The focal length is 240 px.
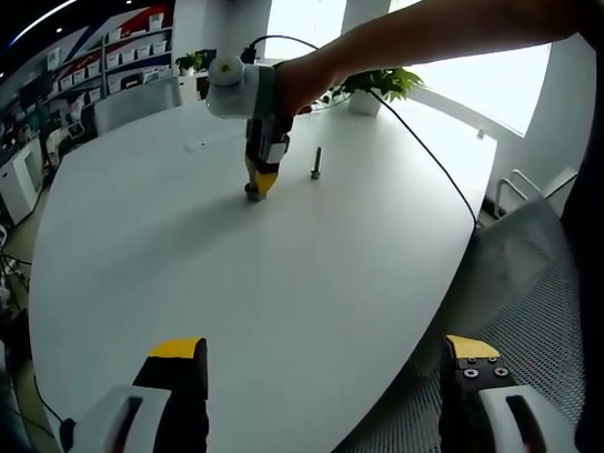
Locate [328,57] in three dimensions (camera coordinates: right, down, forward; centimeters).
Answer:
(2.4, -18.3, 20.5)

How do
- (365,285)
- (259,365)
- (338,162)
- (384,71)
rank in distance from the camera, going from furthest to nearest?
(384,71)
(338,162)
(365,285)
(259,365)

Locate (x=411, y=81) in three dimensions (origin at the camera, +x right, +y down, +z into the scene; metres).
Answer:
(0.396, -0.552, 0.690)

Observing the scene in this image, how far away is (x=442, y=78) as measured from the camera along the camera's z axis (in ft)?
5.446

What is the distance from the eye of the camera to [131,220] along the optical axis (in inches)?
11.86

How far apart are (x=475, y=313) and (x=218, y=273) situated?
0.312 meters

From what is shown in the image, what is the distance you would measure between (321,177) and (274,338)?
11.96 inches

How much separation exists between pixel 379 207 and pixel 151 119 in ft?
3.051

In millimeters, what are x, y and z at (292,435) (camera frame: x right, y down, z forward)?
(-11, 165, 131)

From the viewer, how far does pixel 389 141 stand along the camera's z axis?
2.122 ft

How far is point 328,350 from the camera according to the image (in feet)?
0.635

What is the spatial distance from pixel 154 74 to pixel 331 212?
389.7 centimetres

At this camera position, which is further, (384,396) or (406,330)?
(406,330)

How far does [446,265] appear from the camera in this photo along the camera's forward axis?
0.928 ft

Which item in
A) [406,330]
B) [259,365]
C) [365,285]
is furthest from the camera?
[365,285]

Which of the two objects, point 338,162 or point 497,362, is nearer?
point 497,362

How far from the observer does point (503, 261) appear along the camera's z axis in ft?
0.786

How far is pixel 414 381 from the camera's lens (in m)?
0.168

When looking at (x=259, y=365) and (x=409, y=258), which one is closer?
(x=259, y=365)

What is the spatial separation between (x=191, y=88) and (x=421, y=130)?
87.71 inches

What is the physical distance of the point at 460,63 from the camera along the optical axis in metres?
1.453

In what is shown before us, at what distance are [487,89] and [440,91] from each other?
0.510 m

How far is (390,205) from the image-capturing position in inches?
14.84
